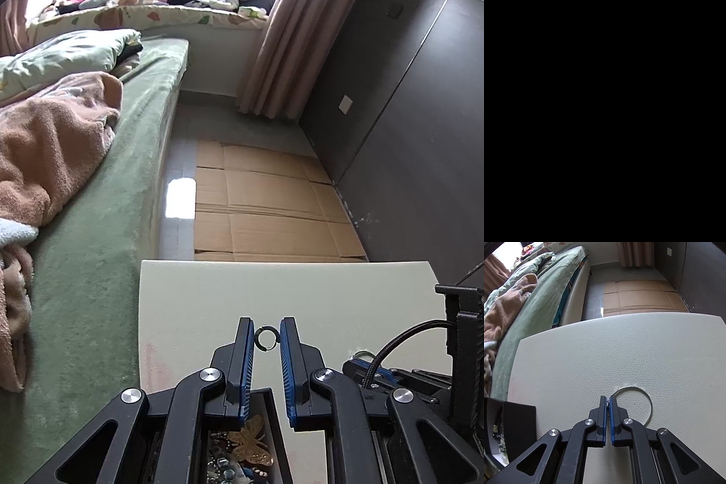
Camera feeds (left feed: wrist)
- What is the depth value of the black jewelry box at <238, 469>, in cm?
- I'd say 12.5 cm.
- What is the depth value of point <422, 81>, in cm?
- I'd say 64.2 cm.
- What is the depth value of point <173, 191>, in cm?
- I'd say 95.9 cm.
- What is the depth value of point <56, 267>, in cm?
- I'd say 21.5 cm.
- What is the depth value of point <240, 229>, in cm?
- I'd say 91.4 cm.
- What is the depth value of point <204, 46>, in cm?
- I'd say 116.3 cm.
